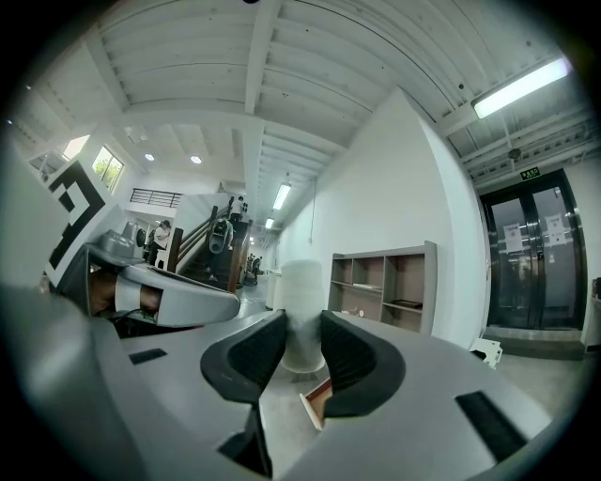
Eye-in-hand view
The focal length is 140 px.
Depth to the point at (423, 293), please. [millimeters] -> It's about 606mm away.
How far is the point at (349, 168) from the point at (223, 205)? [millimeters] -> It's about 5234mm.
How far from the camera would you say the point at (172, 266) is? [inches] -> Its depth is about 87.1in.
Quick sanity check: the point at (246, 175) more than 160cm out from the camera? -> Yes.
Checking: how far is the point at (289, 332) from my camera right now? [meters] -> It's roughly 0.099m from the lens.
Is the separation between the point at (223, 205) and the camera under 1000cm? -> Yes.
